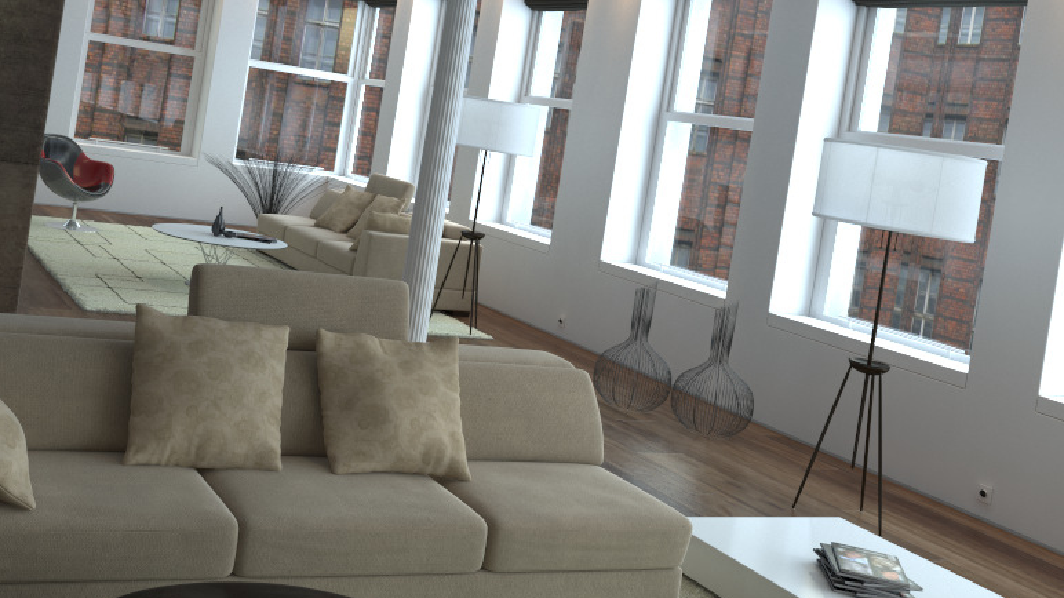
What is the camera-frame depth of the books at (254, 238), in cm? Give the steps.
Opposite edges: (229, 233), (277, 242)
Physical span parallel to the image plane ≈ 37.7 cm
Apparent span = √((277 - 229)² + (242 - 233)²) = 49 px
Focal length ≈ 1220 px
Depth = focal length × physical span / apparent span = 1220 × 37.7 / 49 = 938.7 cm
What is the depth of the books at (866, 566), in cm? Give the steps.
Opposite edges: (823, 556), (907, 576)
Physical span parallel to the image plane ≈ 29.4 cm
Apparent span = √((907 - 823)² + (576 - 556)²) = 86 px
Depth = focal length × physical span / apparent span = 1220 × 29.4 / 86 = 417.1 cm
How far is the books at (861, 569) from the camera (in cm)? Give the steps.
Opposite edges: (818, 563), (921, 588)
Physical span parallel to the image plane ≈ 36.4 cm
Apparent span = √((921 - 818)² + (588 - 563)²) = 106 px
Depth = focal length × physical span / apparent span = 1220 × 36.4 / 106 = 418.9 cm
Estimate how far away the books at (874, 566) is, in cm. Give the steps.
Opposite edges: (831, 558), (907, 576)
Physical span parallel to the image plane ≈ 26.5 cm
Apparent span = √((907 - 831)² + (576 - 558)²) = 78 px
Depth = focal length × physical span / apparent span = 1220 × 26.5 / 78 = 414.5 cm
